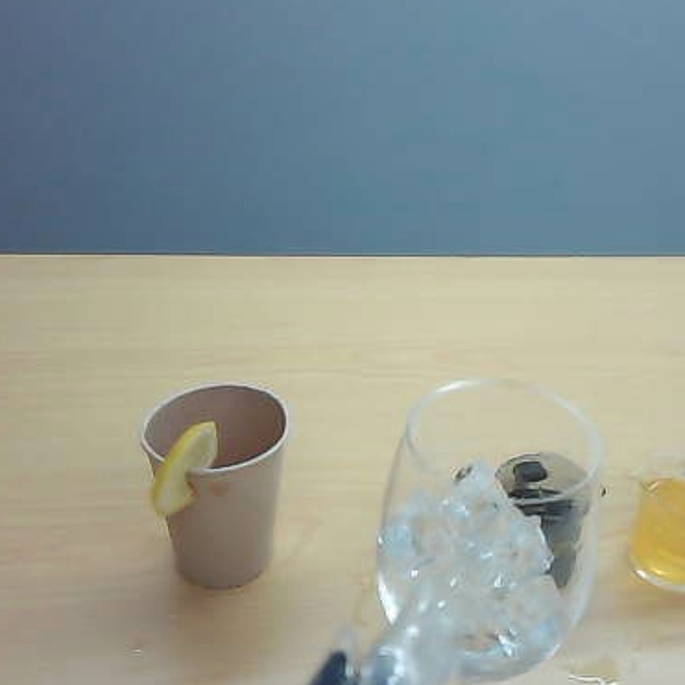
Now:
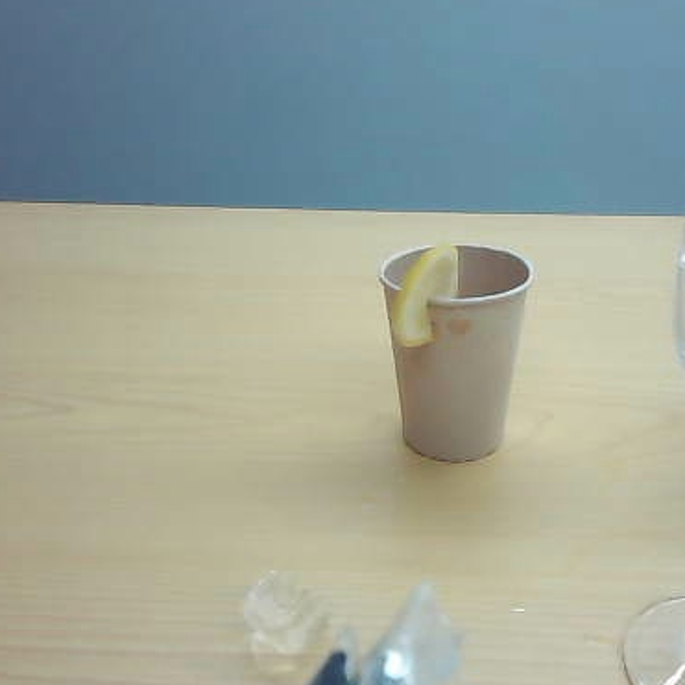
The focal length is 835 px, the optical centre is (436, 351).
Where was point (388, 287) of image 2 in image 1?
[151, 455]
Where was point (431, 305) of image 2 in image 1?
[190, 475]
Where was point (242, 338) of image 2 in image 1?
[11, 446]
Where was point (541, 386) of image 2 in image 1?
[311, 486]
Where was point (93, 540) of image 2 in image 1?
out of view
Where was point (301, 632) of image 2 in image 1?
out of view
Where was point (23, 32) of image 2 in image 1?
out of view
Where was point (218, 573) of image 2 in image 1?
out of view
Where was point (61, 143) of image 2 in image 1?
out of view
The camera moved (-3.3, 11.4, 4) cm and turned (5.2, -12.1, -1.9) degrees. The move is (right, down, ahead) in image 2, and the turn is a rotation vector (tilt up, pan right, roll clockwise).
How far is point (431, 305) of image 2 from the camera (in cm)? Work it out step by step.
In image 1: (190, 475)
Lens distortion: small
Corrected for the turn = (190, 475) rotated by (-5.2, 12.1, 1.9) degrees = (365, 542)
Parallax in y = 542 - 305 = 237 px
Pixels from centre = 542 - 351 = 191 px
Depth = (focal length * move down - pixels from centre * move ahead) / parallax = (835 * 11.4 - 191 * 4) / 237 = (9519 - 764) / 237 = 8755 / 237 = 36.9 cm
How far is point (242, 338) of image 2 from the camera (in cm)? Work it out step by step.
In image 1: (11, 446)
Lens distortion: small
Corrected for the turn = (11, 446) rotated by (-5.2, 12.1, 1.9) degrees = (206, 503)
Parallax in y = 503 - 338 = 165 px
Pixels from centre = 503 - 351 = 152 px
Depth = (focal length * move down - pixels from centre * move ahead) / parallax = (835 * 11.4 - 152 * 4) / 165 = (9519 - 608) / 165 = 8911 / 165 = 54.0 cm
